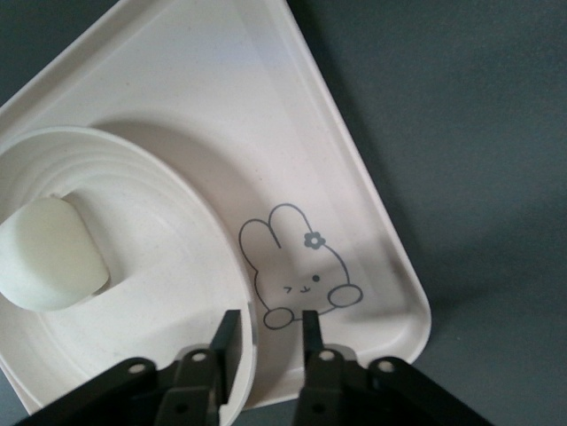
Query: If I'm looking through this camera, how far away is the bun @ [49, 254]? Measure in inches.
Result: 7.3 in
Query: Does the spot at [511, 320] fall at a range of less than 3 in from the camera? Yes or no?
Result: No
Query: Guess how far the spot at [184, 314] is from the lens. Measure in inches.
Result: 8.2 in
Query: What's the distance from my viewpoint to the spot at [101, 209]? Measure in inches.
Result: 8.2 in
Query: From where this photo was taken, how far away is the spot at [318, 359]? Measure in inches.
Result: 4.6 in
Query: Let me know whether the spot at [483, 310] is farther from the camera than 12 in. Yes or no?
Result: No
